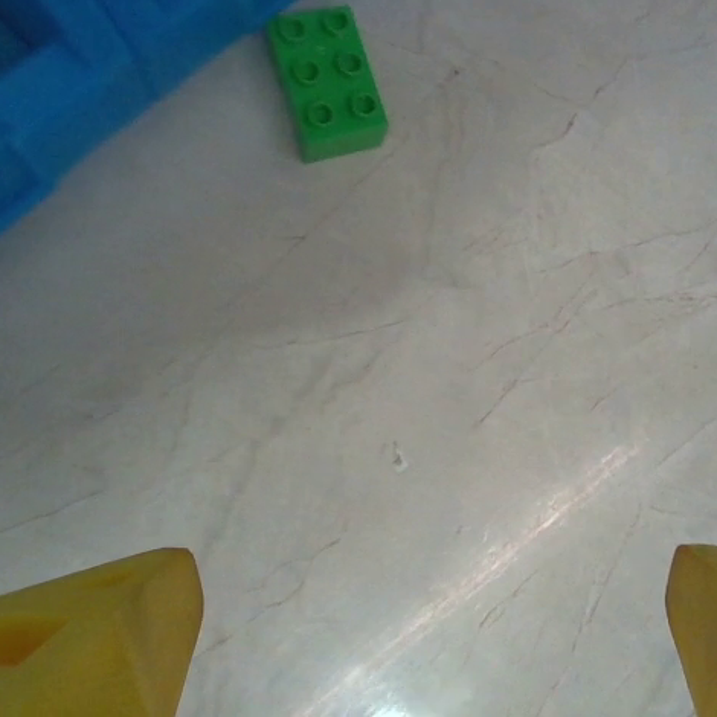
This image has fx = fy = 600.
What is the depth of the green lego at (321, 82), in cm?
22.3
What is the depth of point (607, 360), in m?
0.254
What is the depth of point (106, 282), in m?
0.210
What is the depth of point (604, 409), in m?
0.252
